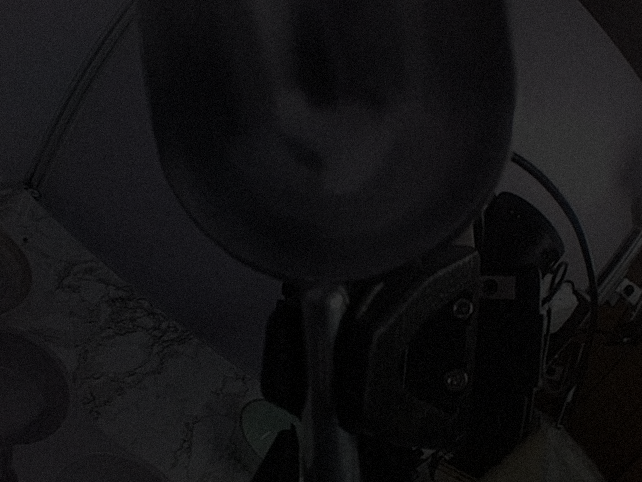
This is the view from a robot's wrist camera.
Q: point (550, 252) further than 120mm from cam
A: yes
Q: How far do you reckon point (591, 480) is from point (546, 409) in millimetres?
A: 192
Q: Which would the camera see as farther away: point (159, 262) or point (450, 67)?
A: point (159, 262)
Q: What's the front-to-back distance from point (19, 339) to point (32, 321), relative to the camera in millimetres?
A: 75
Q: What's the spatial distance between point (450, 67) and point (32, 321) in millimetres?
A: 492
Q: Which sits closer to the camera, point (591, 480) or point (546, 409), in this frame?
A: point (591, 480)
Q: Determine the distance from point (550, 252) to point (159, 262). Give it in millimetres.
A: 611
